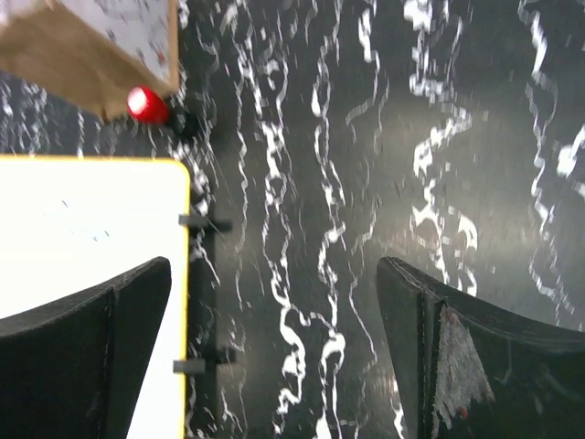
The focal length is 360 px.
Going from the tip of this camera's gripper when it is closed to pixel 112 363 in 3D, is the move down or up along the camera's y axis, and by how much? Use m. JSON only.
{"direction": "down", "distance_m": 0.022}

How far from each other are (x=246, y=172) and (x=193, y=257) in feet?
0.365

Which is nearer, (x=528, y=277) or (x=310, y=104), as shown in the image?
(x=528, y=277)

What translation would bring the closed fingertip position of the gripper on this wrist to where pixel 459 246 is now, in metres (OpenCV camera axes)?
(0.143, 0.002, 0.141)

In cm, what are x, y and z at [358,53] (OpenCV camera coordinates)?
(6.5, -16.7, 35.2)

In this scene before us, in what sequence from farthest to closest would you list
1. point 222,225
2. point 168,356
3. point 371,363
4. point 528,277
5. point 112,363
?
point 222,225 > point 168,356 > point 371,363 > point 528,277 > point 112,363

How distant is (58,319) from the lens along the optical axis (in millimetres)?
79

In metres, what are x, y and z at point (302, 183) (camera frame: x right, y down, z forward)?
(0.009, -0.039, 0.357)

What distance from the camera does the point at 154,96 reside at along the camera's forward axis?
376mm

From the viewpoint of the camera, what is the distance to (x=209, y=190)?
403mm

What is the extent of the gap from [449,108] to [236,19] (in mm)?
274

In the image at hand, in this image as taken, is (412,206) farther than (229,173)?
No

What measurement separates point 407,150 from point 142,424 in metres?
0.358

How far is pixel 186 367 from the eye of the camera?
0.344 m

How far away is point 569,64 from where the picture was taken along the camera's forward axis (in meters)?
0.276

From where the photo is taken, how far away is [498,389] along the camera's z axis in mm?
68

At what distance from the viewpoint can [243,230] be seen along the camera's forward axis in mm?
377

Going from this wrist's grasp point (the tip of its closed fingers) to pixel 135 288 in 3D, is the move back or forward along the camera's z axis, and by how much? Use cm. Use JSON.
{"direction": "back", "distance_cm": 3.5}

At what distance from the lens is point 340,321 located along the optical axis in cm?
32.1

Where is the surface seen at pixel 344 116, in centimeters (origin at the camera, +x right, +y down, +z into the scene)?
(4.9, -10.3, 34.9)

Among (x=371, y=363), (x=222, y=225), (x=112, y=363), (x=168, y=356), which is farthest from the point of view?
(x=222, y=225)

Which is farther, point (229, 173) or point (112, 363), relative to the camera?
point (229, 173)

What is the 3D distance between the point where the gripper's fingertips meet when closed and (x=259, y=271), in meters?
0.217

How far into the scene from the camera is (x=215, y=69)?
0.427 meters

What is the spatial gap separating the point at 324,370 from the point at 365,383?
0.038 meters

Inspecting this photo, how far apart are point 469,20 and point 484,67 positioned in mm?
48

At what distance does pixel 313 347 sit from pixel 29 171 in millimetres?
335
